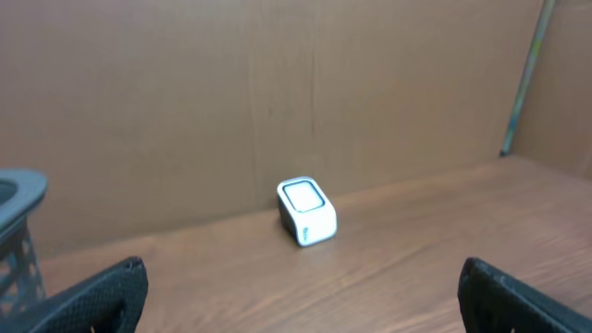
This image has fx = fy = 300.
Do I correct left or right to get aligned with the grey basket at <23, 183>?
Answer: Going by the photo, left.
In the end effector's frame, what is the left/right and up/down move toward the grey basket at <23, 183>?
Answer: Shift 24.1 cm left and 5.6 cm down.
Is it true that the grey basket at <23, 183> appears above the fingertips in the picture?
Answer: Yes.
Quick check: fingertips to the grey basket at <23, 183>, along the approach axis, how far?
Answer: Estimated 15.8 cm.
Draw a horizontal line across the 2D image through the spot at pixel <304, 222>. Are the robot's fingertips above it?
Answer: No.
